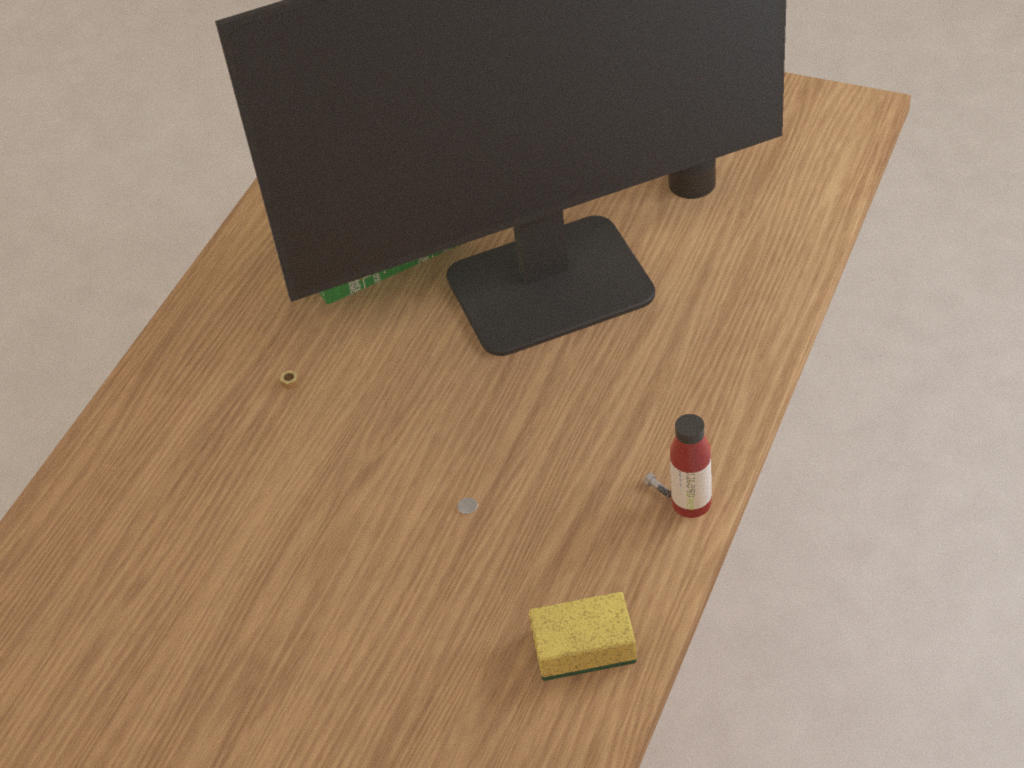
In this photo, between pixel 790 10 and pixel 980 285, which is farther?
pixel 790 10

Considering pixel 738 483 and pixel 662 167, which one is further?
pixel 662 167

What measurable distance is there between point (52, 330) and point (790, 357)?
5.233ft

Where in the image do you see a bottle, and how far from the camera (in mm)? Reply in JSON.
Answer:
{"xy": [690, 467], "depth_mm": 1773}

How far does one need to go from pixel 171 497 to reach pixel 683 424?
583 millimetres

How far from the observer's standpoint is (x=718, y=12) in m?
1.885

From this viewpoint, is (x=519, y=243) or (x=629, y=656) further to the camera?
(x=519, y=243)

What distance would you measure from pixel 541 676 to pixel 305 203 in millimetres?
562

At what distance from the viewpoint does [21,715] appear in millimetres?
1748

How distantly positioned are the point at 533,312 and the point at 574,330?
0.056 m

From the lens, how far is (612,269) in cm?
208.3

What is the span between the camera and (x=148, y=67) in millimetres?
3585

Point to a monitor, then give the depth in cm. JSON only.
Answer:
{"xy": [492, 137], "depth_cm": 188.7}

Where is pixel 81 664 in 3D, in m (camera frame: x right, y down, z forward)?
(-0.444, 0.289, 1.783)

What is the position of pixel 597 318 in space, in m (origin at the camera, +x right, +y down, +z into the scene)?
(0.100, -0.077, 2.031)

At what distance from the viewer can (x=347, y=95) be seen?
69.90 inches

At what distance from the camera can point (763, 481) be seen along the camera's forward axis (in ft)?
8.901

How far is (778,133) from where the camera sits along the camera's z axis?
2.048m

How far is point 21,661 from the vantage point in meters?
1.792
